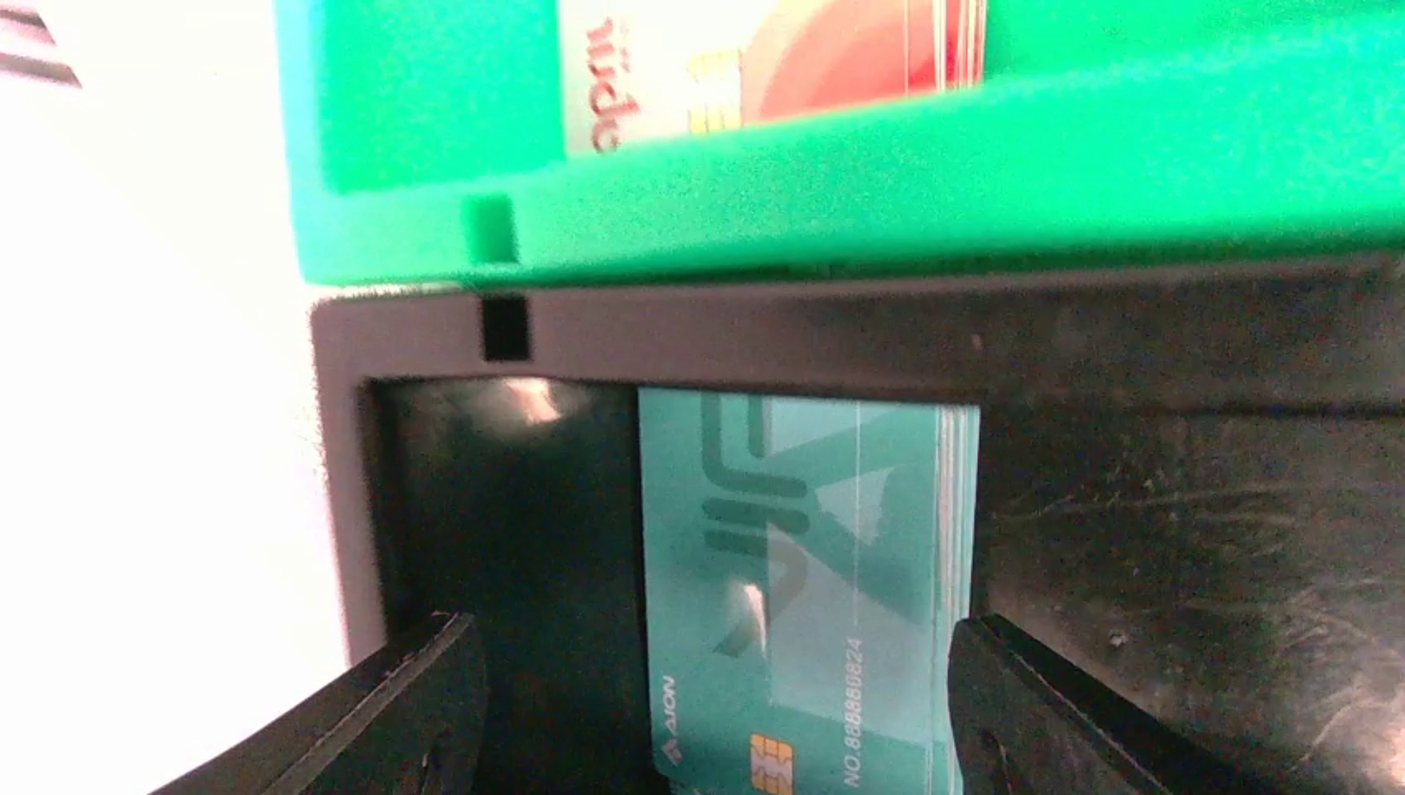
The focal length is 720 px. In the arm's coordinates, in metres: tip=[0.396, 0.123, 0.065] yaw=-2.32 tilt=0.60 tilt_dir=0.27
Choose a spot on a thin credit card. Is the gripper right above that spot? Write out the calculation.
Thin credit card: pixel (807, 509)
Going straight down, the gripper lands at: (804, 583)
Offset right in the picture: about 0.000 m
Offset up in the picture: about 0.013 m
Picture right, in the arm's axes = (cos(yaw), sin(yaw)) = (cos(-2.32), sin(-2.32)) = (-0.681, -0.732)
Picture up, in the arm's axes = (-sin(yaw), cos(yaw)) = (0.732, -0.681)
Move = offset right * picture right + offset up * picture up = 0.000 * (-0.681, -0.732) + 0.013 * (0.732, -0.681) = (0.010, -0.009) m
Goal = tip + move = (0.396, 0.123) + (0.010, -0.009) = (0.406, 0.114) m
Length of the move = sqrt(0.010^2 + (-0.009)^2) = 0.013 m
Lined up (within 0.02 m)? 0.013 < 0.02, so yes
